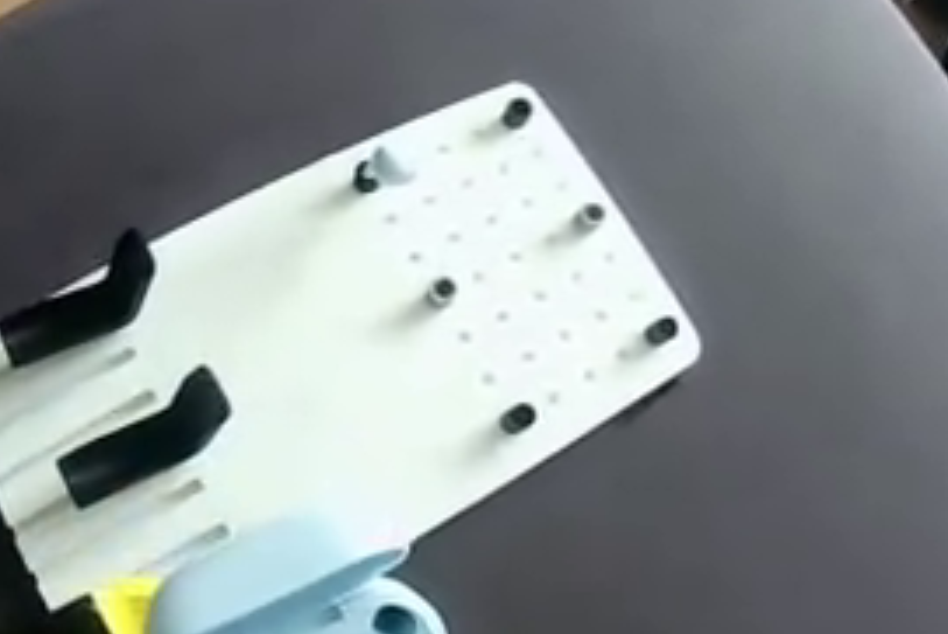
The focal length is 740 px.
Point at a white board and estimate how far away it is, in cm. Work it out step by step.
Position in the image: (376, 390)
Endpoints: (237, 200), (408, 542)
Span in the image = √((408 - 237)² + (542 - 200)²) = 382 px
Real span ≈ 15.8 cm
Distance = focal length × real span / span in the image = 740 × 15.8 / 382 = 30.6 cm
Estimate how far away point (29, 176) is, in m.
0.29
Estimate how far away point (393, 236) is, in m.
0.31
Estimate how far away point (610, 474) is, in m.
0.31
